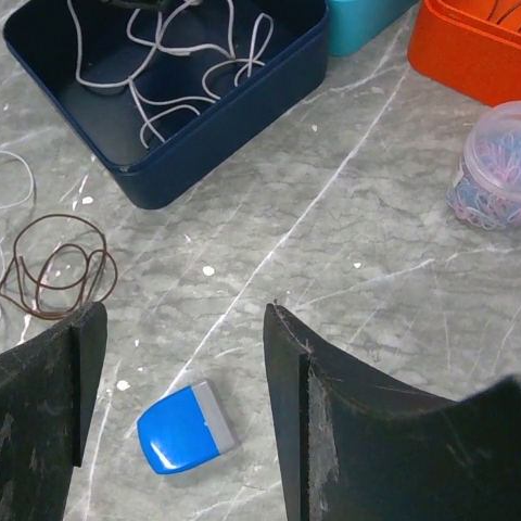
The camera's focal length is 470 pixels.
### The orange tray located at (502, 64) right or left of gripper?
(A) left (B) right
B

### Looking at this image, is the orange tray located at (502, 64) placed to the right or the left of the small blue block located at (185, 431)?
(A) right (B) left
A

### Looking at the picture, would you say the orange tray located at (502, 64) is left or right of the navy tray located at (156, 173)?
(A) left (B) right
B

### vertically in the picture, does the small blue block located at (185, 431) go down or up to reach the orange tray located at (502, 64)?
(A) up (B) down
A

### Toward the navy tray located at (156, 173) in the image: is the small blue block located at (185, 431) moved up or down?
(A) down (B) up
B

